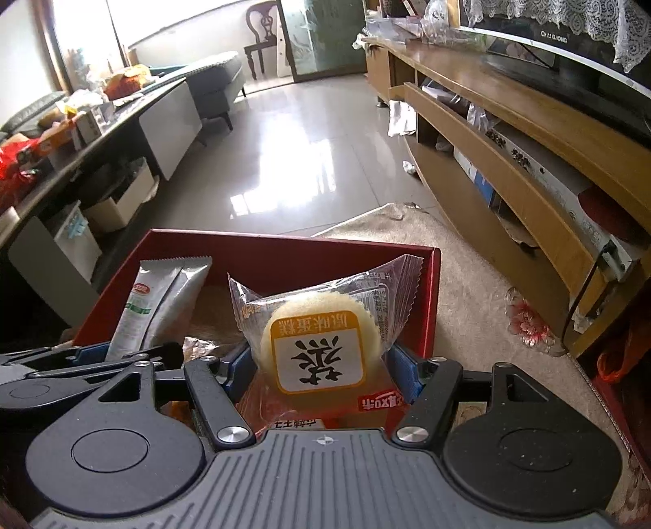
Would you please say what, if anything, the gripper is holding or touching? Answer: A round pastry in a clear wrapper
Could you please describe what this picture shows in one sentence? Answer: A black gripper is over a red box of packaged items in a cluttered living room with a wooden cabinet, a patterned rug and a shiny tiled floor.
Is the wooden TV cabinet near (500, 167) nearer to the point the photo was taken from than the red box near (284, 248)? Answer yes or no. Answer: No
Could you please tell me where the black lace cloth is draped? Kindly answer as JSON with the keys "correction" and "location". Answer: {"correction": "The lace cloth is white, not black.", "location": "over the top of the screen on the wooden cabinet"}
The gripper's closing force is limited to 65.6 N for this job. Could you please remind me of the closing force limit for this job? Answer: The closing force limit is 65.6 N.
Please tell me the depth of the embroidered cloth near (488, 293) as seen from the camera. No need to be exact. Tell me briefly. Answer: Roughly 24 centimetres.
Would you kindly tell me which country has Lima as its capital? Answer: Lima is the capital of Peru.
What's the straight distance from the embroidered cloth near (488, 293) over to the red box near (284, 248)? No need to be exact. Answer in a sentence. Answer: My estimate is 18 centimetres.
